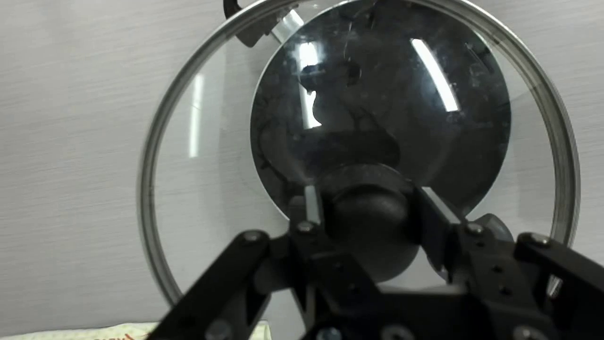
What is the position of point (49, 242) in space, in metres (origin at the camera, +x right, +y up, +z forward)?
(-0.381, -0.106, 0.519)

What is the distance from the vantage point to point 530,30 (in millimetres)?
392

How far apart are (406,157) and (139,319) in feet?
1.72

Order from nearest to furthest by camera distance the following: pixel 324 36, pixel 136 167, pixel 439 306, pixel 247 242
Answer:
1. pixel 439 306
2. pixel 247 242
3. pixel 324 36
4. pixel 136 167

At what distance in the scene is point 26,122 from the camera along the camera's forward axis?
1.537ft

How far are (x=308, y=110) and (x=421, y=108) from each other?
6.6 cm

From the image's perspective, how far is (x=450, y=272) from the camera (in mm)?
132

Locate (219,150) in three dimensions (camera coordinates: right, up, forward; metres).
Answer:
(-0.111, 0.027, 0.459)

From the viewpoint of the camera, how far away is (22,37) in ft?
1.44

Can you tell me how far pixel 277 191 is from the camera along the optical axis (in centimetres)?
21.1

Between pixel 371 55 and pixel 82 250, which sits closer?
pixel 371 55

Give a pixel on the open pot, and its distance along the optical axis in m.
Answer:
(387, 103), 0.202 m

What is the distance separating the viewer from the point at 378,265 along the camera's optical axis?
6.14 inches

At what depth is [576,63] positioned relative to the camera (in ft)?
1.31

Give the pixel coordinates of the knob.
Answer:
(372, 232)

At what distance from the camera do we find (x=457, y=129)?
20.4 centimetres

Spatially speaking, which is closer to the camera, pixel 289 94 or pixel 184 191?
pixel 289 94

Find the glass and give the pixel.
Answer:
(212,198)

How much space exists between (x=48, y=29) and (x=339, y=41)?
42.5 centimetres

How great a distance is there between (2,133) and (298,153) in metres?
0.49
